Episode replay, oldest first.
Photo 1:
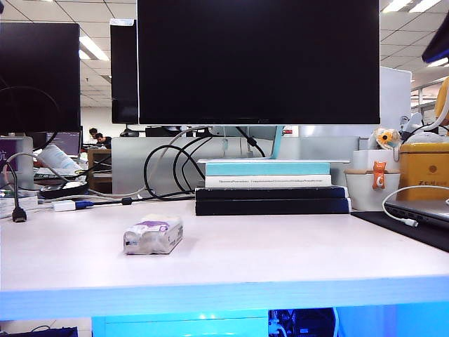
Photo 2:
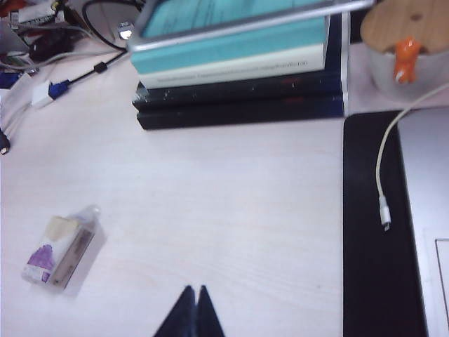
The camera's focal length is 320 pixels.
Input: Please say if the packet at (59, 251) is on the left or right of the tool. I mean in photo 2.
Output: left
